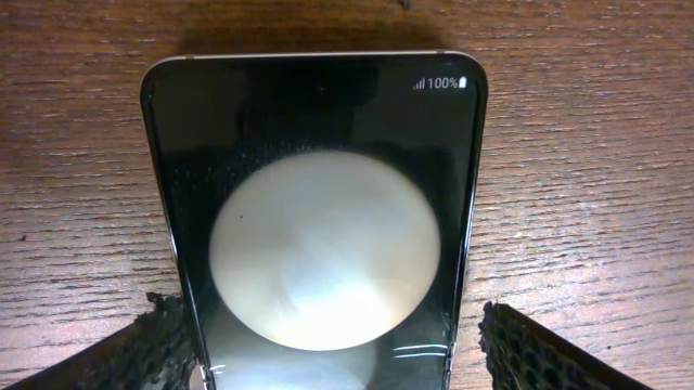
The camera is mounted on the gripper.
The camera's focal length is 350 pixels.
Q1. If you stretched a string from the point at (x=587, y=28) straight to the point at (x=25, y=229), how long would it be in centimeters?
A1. 13.6 cm

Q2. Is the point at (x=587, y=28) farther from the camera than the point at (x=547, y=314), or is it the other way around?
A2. The point at (x=547, y=314)

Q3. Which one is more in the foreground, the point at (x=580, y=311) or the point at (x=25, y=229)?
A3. The point at (x=25, y=229)

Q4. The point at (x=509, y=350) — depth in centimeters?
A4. 8.7 cm

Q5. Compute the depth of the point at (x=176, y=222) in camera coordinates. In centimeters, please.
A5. 7.9 cm

